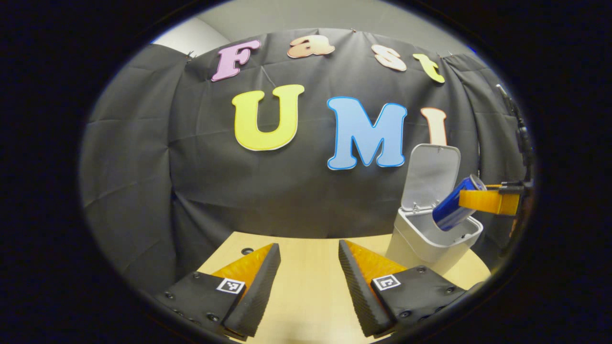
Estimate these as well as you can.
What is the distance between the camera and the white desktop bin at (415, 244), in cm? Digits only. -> 23.6
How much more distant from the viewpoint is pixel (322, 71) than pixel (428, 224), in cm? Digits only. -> 18.8
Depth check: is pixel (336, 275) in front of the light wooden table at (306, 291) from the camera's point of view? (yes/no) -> No
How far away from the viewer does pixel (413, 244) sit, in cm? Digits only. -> 24.2
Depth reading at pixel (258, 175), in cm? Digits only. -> 64.4
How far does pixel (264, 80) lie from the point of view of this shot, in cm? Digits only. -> 56.9
